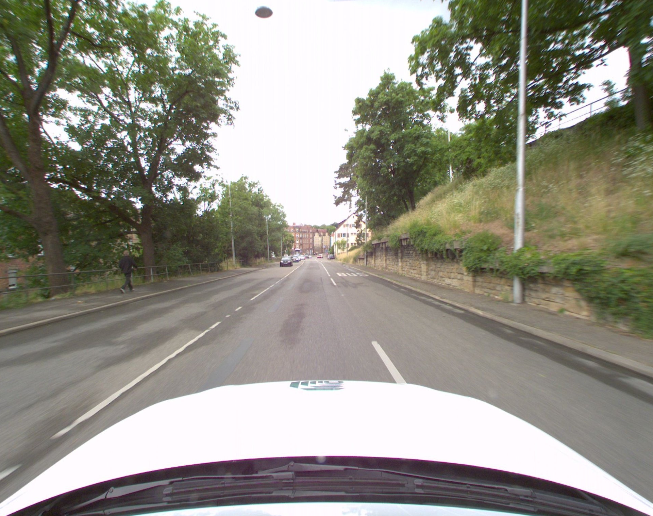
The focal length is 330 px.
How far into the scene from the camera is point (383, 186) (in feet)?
107

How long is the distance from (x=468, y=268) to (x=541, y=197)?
4.04 meters

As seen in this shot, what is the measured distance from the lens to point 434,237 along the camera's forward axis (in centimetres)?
1564

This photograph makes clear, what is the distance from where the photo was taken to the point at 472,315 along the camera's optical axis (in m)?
8.54

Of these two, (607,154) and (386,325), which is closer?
(386,325)

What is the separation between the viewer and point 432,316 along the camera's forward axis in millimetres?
8244

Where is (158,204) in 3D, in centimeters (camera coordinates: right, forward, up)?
(-1080, 2065, 340)

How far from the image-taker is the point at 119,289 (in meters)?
13.1

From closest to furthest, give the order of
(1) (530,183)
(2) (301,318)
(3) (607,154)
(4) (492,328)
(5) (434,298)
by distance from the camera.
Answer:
(4) (492,328) < (2) (301,318) < (5) (434,298) < (3) (607,154) < (1) (530,183)

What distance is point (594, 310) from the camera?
22.4 feet

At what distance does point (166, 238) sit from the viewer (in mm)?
21513

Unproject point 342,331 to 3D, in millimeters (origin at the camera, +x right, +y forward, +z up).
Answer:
(308, 6589, -1430)

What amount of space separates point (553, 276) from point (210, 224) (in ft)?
84.7

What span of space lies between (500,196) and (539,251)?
671cm

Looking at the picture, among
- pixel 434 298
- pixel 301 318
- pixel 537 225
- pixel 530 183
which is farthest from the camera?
pixel 530 183

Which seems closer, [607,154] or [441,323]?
[441,323]

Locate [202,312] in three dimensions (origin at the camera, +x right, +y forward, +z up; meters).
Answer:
(-3.39, 8.87, -1.46)

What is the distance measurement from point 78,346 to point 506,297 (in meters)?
10.4

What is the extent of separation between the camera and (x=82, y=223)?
22295mm

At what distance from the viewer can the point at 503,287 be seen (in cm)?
1041

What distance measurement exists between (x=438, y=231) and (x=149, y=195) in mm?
14773

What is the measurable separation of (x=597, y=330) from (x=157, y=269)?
73.1 feet

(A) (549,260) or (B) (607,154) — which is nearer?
(A) (549,260)
